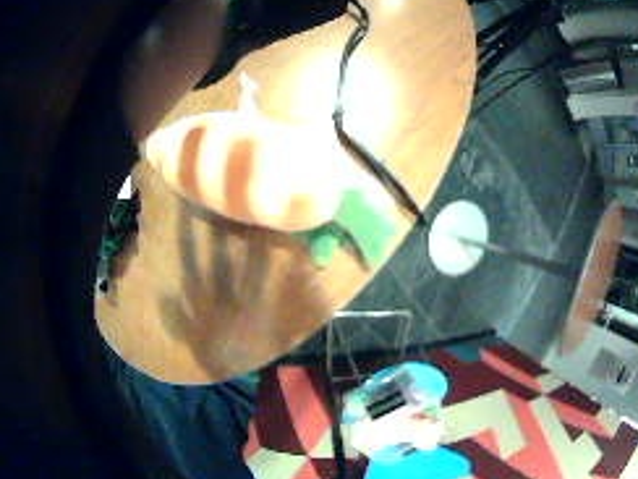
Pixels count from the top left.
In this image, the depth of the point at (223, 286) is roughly 18 cm.
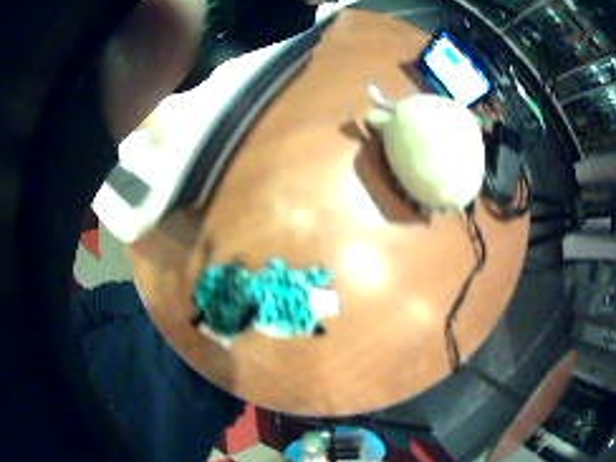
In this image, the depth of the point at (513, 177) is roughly 20 cm.
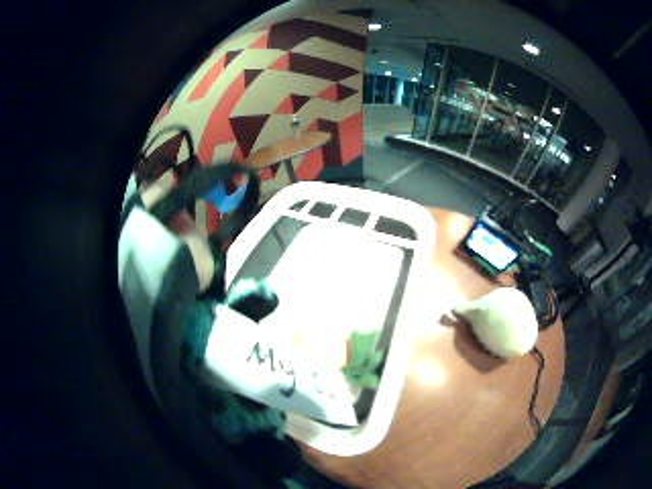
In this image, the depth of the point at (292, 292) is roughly 23 cm.
